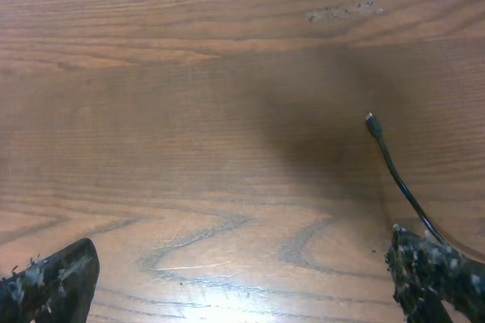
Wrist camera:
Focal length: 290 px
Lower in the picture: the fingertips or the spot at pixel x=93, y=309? the spot at pixel x=93, y=309
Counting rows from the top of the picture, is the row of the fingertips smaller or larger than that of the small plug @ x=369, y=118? larger
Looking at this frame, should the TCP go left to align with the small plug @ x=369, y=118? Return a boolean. false
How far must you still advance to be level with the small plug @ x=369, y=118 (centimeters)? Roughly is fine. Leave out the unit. 21
